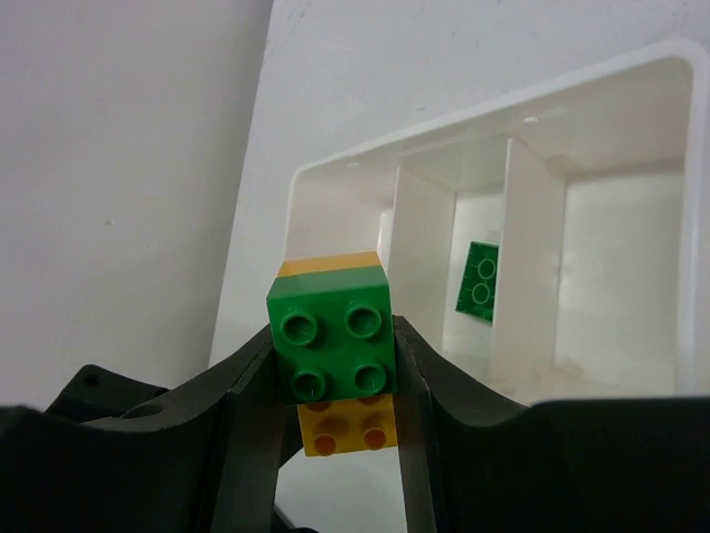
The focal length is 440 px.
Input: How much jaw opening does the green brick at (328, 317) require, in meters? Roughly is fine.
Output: approx. 0.03 m
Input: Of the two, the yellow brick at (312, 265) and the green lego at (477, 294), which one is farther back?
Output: the green lego
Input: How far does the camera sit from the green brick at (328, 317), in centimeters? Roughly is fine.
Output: approx. 12 cm
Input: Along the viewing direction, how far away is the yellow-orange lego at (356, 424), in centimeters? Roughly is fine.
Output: approx. 14 cm
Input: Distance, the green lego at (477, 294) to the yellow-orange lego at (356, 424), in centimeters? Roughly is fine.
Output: approx. 17 cm
